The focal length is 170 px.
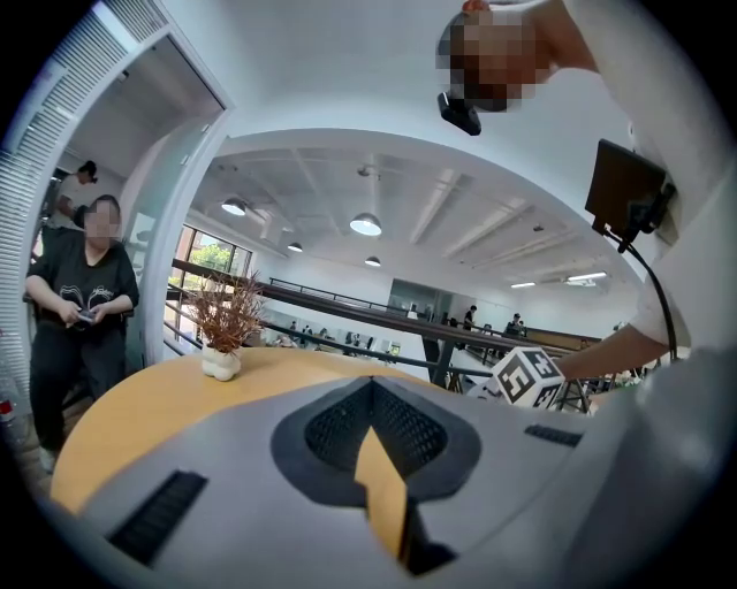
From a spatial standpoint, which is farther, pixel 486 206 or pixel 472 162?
pixel 486 206

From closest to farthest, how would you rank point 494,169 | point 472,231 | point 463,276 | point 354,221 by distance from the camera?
1. point 494,169
2. point 354,221
3. point 472,231
4. point 463,276

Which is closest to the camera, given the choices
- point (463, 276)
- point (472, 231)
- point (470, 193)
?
point (470, 193)

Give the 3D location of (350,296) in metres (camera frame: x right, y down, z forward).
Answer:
(-0.544, 0.086, 5.764)

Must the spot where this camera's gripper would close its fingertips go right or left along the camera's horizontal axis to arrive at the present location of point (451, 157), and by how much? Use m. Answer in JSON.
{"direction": "right", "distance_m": 0.501}

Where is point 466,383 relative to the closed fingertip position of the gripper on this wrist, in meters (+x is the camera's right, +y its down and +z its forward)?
(2.572, 2.276, 3.703)

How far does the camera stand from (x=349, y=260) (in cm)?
566.7

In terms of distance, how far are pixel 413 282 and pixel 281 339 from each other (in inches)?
201.30

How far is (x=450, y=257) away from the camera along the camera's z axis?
522.2 cm

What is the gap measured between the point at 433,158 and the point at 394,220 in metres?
3.68

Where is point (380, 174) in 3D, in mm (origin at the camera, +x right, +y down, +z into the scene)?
(245, -2137, 2729)

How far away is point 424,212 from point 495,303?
407.4cm

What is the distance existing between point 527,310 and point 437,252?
379.5cm

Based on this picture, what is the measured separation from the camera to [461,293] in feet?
17.48

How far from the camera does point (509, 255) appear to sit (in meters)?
3.78

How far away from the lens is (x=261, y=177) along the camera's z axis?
2.99 m

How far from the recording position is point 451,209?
3.32m

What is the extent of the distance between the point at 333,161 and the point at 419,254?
3.88m

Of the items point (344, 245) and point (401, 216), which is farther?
point (344, 245)

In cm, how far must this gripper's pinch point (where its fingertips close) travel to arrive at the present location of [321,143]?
136.8

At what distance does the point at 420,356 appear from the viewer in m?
3.75

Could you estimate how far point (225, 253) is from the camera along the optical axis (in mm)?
4114

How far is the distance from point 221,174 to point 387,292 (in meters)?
5.51

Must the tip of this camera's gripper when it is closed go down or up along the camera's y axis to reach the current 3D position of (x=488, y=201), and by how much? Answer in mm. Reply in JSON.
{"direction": "up", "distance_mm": 1804}

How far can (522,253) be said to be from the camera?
3.47 m

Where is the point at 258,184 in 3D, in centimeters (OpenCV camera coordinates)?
(-250.7, -253.5, 323.9)

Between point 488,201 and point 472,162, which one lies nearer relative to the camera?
point 472,162
